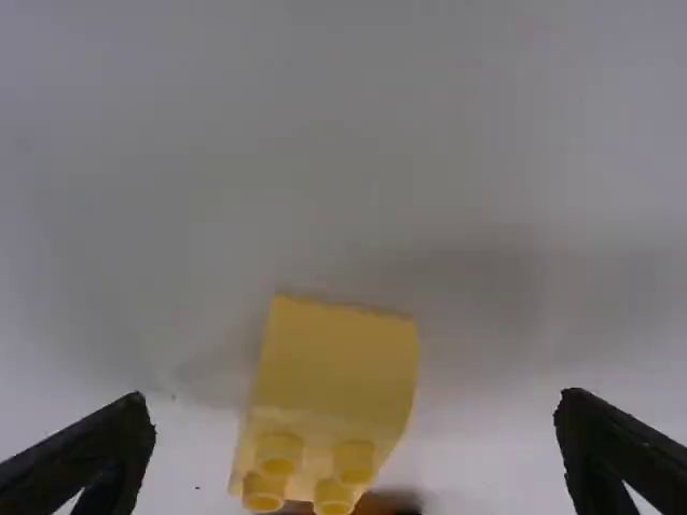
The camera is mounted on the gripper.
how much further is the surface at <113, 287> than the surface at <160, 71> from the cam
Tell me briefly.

2.4 cm farther.

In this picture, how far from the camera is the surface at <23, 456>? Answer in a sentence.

Its depth is about 6.6 cm.

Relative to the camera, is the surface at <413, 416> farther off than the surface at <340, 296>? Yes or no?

Yes.

